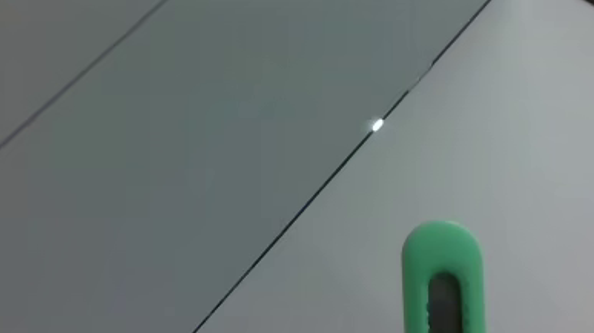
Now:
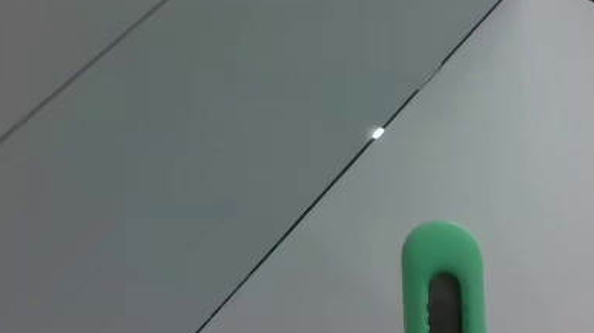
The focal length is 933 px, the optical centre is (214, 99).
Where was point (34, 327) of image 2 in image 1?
out of view
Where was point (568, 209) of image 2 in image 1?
[564, 205]
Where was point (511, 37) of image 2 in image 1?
[506, 32]
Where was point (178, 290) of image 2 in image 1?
[173, 292]
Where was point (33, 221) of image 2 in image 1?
[24, 229]
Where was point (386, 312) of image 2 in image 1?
[382, 310]
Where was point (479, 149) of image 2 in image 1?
[474, 145]
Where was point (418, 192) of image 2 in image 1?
[413, 189]
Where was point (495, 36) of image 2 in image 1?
[489, 31]
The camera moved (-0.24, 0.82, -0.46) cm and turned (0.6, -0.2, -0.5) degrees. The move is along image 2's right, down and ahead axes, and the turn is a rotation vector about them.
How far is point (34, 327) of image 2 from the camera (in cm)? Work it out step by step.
In image 1: out of view, so can't triangulate
Estimated depth ≈ 60.0 cm
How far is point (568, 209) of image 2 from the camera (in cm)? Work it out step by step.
In image 1: (564, 205)
Lens distortion: small
Corrected for the turn = (564, 205) rotated by (-0.6, 0.2, 0.5) degrees = (567, 218)
Shift in y = 218 − 209 = 9 px, too small to triangulate
Estimated depth ≈ 89.9 cm
